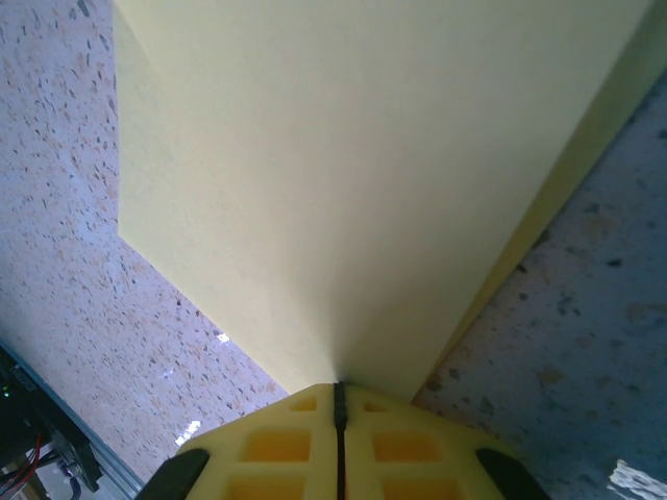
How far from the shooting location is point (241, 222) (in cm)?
9.1

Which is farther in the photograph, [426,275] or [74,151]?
[74,151]

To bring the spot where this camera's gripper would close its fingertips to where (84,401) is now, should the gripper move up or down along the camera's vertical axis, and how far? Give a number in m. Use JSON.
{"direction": "down", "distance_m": 0.063}

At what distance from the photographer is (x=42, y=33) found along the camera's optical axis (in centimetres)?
11.1

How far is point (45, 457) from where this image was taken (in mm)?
378

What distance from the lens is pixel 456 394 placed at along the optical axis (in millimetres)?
74

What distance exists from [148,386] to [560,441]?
6.43 inches

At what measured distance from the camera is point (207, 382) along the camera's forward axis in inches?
5.38

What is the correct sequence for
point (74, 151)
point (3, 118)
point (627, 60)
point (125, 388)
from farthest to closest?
point (125, 388), point (3, 118), point (74, 151), point (627, 60)

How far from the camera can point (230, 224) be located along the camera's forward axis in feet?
0.307

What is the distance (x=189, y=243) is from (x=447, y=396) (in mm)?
74

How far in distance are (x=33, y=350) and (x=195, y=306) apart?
10.47 inches

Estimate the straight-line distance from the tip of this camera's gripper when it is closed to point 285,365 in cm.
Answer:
1.8

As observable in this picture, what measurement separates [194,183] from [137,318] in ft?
0.264

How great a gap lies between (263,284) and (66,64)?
83mm

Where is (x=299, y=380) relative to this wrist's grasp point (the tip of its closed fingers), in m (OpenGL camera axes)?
(-0.010, 0.003, -0.009)

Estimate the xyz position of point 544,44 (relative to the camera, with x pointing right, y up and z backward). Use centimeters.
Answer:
(2.4, 2.4, -4.6)

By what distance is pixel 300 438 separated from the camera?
0.069 meters

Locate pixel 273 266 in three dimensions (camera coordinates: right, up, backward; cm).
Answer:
(-1.3, -0.3, -9.0)

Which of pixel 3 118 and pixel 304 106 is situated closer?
pixel 304 106

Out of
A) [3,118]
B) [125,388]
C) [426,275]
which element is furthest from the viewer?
[125,388]

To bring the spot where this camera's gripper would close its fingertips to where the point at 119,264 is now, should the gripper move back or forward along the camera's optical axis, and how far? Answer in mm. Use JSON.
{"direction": "forward", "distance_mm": 49}

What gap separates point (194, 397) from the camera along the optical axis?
0.488 feet

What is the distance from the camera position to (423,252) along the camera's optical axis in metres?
0.065

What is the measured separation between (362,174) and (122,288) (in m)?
0.119

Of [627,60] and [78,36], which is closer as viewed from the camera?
[627,60]

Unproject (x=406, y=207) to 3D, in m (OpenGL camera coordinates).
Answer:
(0.011, 0.007, -0.064)
